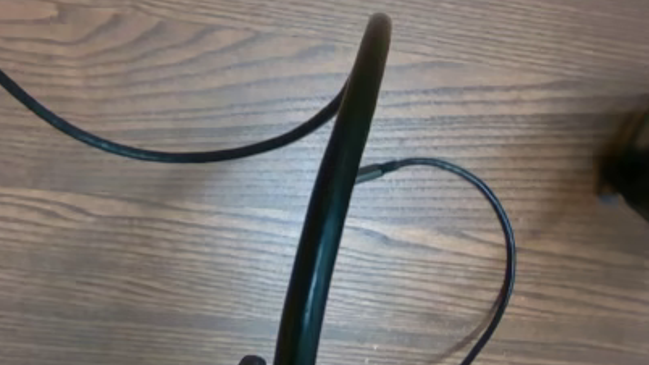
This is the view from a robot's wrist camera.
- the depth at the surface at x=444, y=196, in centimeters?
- 37.7 cm, roughly.
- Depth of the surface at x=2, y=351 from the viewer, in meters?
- 0.308 m.
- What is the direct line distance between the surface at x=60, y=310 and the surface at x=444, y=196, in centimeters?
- Just about 26.8 cm.
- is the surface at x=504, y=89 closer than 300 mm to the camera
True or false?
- False.
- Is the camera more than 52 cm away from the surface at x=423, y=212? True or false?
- False.
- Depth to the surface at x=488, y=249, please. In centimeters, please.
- The surface at x=488, y=249 sits about 38.0 cm away.
